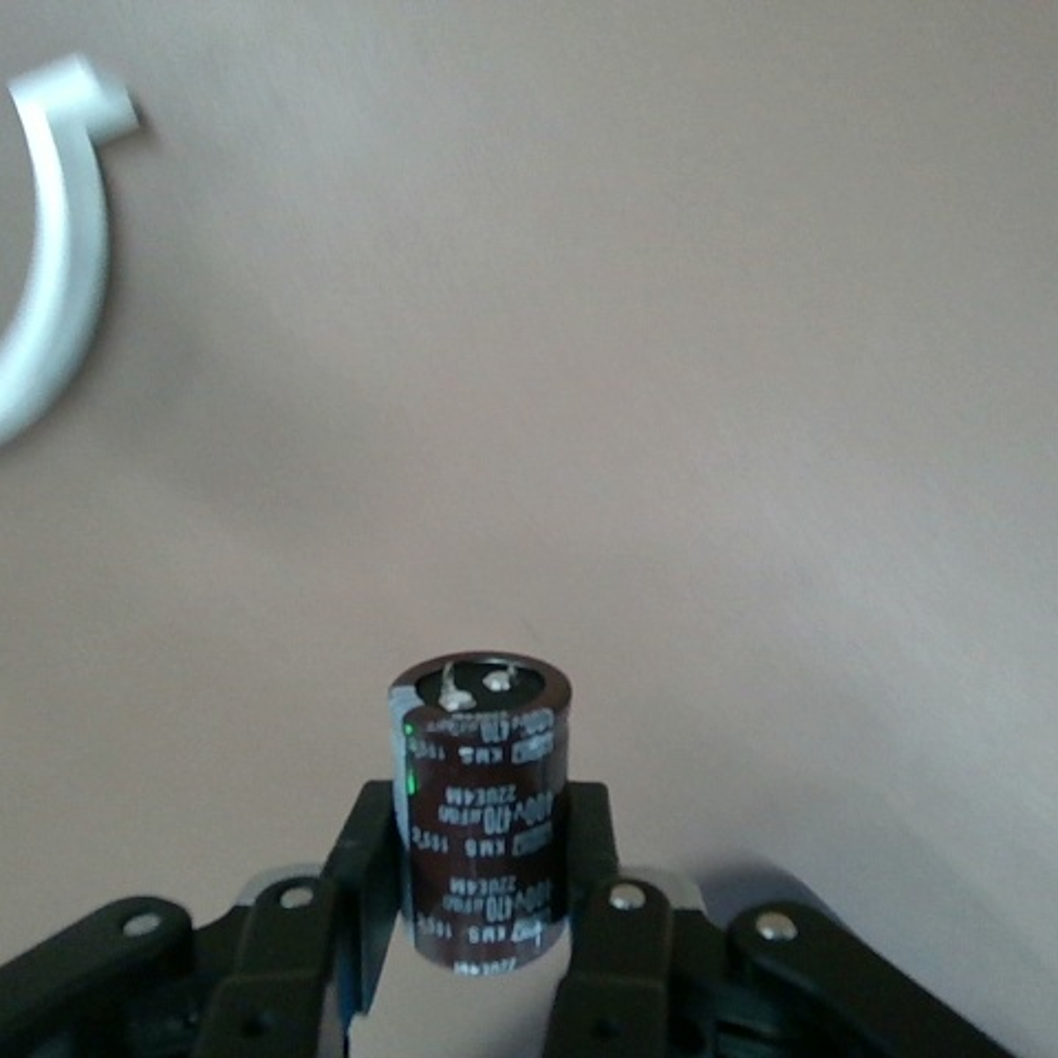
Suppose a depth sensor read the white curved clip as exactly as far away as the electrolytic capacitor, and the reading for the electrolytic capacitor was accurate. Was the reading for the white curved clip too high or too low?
Too low
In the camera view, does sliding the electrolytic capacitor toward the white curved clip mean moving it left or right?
Left
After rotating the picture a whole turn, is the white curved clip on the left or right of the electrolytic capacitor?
Left
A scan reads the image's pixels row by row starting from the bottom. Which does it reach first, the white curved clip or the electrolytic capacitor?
The electrolytic capacitor
